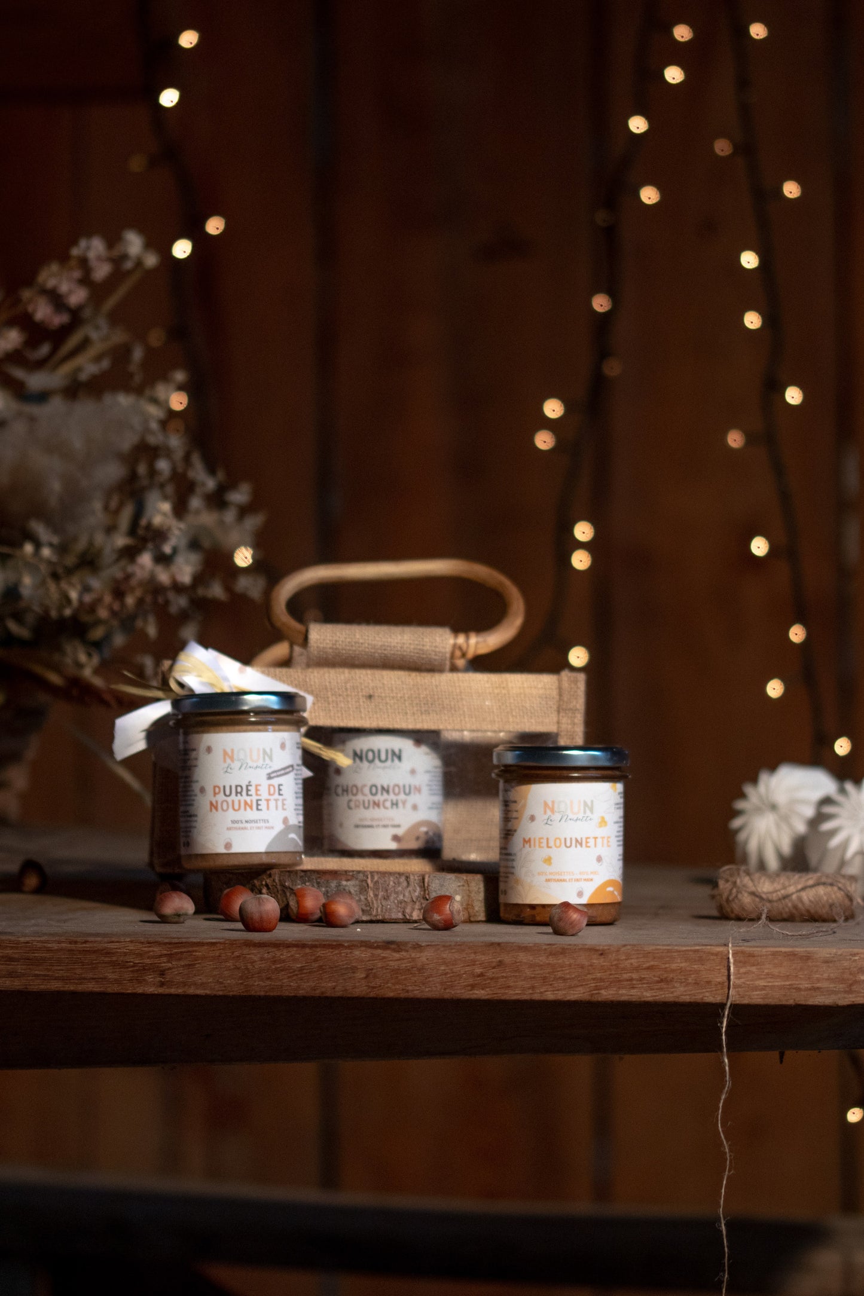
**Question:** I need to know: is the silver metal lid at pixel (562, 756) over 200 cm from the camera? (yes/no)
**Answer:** No.

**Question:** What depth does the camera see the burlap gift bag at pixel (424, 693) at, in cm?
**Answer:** 112.5

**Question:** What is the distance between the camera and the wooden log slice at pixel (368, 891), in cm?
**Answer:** 101.6

